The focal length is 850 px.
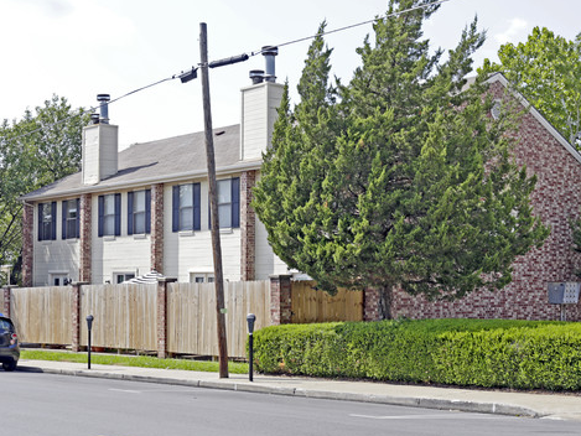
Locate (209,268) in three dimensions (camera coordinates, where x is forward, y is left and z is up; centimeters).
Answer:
(2873, 271, -169)

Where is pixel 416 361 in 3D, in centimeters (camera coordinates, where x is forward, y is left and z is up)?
(1640, -245, -277)

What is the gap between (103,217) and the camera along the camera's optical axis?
3377 centimetres

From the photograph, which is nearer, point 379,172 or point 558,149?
point 379,172

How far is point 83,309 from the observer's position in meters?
28.0

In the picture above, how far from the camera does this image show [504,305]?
25.1 m

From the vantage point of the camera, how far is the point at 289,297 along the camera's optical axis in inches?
818

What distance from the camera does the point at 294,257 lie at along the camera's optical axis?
61.0 ft

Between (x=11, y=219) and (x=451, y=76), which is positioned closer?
(x=451, y=76)

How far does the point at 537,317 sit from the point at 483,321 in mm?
10367

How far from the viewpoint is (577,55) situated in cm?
5106

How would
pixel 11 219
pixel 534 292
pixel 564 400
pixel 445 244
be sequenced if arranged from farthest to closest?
pixel 11 219 → pixel 534 292 → pixel 445 244 → pixel 564 400

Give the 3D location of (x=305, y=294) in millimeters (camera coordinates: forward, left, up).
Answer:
(21174, -371, -1897)

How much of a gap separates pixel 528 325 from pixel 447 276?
2361 millimetres

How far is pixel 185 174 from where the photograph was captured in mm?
29182

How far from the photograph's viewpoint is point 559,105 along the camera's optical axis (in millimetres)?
50460

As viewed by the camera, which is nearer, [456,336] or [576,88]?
[456,336]

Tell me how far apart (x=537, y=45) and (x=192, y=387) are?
3919 cm

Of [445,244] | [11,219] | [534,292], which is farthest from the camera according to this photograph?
[11,219]

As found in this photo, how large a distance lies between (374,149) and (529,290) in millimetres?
10836

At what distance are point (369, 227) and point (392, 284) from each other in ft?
6.02

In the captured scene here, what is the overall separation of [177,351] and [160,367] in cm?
222

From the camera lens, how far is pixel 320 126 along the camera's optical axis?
18677mm
